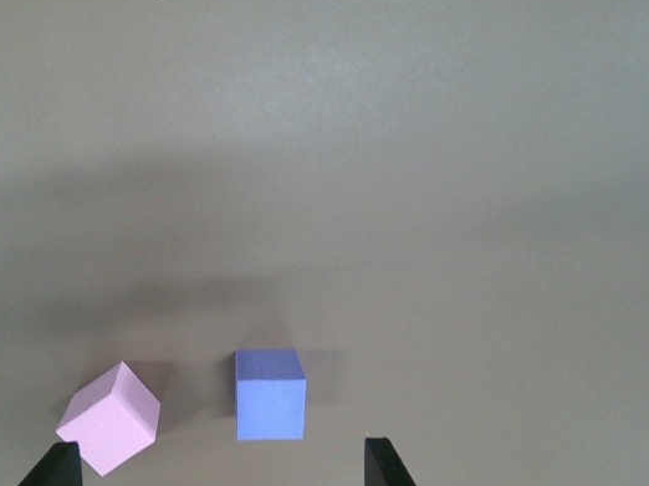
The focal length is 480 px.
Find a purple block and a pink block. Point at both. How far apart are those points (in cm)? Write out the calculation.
Purple block: at (270, 377), depth ≈ 41.8 cm
Pink block: at (110, 417), depth ≈ 40.7 cm
Difference in the image plane ≈ 14.0 cm
Depth difference = 41.8 − 40.7 = 1.1 cm
Straight-line distance = √(difference in the image plane² + depth difference²) = √(14.0² + 1.1²) = 14.0 cm
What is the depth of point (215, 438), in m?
0.492
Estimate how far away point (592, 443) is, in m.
0.529
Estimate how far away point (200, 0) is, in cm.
37.8
